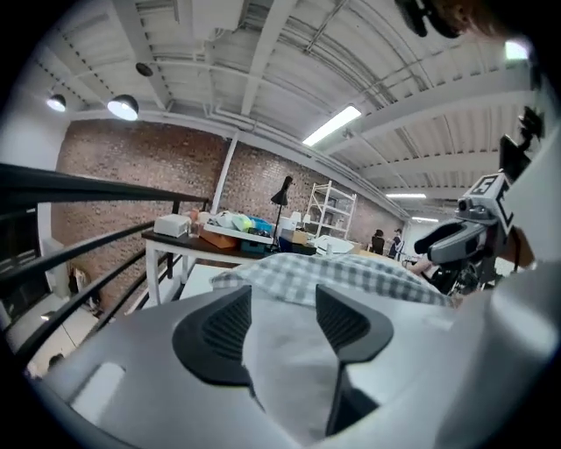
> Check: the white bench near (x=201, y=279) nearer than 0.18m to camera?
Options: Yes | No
No
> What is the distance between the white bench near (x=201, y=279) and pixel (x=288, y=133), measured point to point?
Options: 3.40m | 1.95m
3.40m
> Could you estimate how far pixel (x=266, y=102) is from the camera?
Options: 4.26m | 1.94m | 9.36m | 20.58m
1.94m
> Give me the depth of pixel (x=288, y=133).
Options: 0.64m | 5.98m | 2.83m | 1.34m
2.83m
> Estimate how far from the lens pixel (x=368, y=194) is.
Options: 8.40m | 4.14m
4.14m
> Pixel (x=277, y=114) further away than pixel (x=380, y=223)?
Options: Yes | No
No
